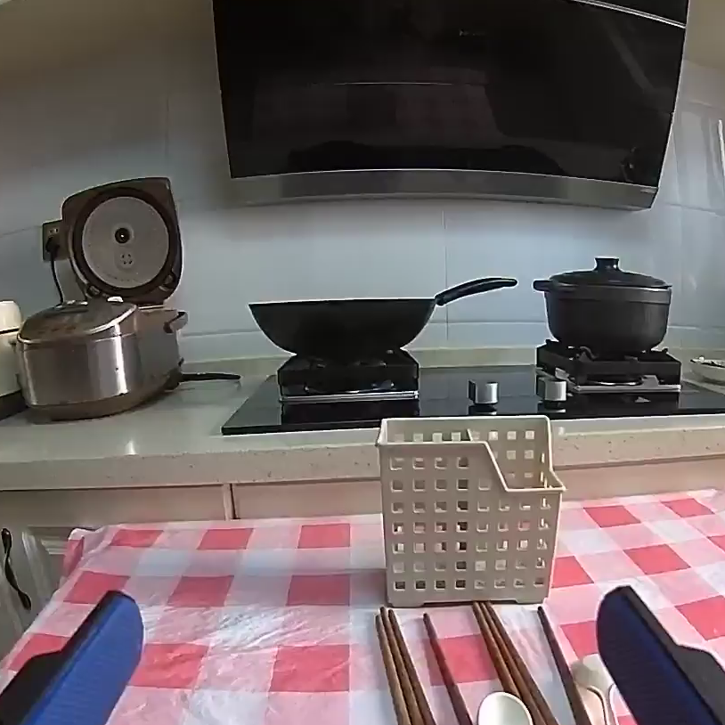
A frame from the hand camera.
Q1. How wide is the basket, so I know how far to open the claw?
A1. Around 144 mm.

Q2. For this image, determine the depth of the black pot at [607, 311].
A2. Around 818 mm.

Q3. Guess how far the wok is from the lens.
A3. Around 802 mm.

